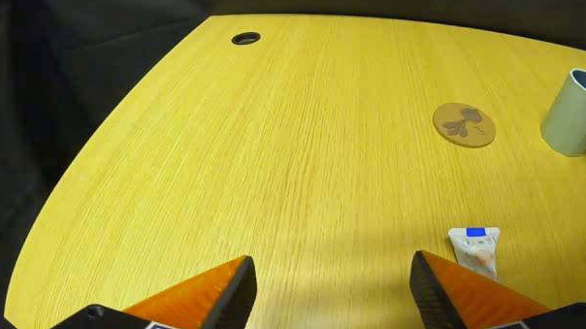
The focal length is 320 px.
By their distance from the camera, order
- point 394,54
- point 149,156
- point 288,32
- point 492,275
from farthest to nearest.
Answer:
point 288,32 → point 394,54 → point 149,156 → point 492,275

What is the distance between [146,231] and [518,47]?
71.7 centimetres

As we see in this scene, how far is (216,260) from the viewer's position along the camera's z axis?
0.806ft

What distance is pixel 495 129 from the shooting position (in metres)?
0.32

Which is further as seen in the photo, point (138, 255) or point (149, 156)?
point (149, 156)

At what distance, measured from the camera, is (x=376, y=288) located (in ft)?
0.72

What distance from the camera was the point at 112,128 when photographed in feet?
1.20

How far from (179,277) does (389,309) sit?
17.0cm

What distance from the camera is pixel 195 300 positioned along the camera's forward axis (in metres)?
0.11

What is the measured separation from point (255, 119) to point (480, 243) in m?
0.28

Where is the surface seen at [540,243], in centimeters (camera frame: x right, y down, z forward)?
(22.8, 9.4, 21.7)

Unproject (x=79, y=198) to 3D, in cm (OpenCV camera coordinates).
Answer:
(-24.5, 5.0, 29.1)

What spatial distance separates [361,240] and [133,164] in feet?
0.84

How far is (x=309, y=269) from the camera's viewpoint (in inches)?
9.30

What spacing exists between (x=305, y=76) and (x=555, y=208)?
369 millimetres

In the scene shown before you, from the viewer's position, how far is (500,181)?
0.27 m

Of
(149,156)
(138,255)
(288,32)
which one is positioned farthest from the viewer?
(288,32)

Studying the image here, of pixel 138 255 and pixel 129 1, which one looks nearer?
pixel 138 255

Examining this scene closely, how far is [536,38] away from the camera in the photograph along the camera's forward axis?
49.4 centimetres

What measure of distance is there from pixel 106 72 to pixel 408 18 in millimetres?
685

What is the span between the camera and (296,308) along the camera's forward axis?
0.21m

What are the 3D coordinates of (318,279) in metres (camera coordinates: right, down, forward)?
(0.017, 0.104, 0.230)

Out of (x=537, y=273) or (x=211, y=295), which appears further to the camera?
(x=537, y=273)
